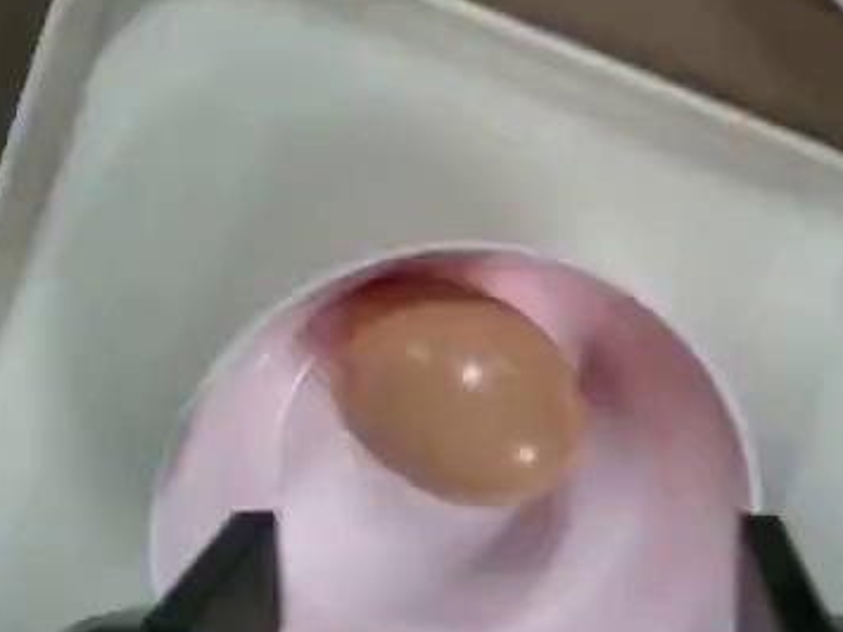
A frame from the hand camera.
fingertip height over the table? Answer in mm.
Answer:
roughly 68mm
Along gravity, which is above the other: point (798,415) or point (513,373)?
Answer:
point (513,373)
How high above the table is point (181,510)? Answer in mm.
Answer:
roughly 44mm
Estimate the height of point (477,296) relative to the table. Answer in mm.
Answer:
roughly 40mm
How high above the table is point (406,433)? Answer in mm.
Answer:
roughly 51mm
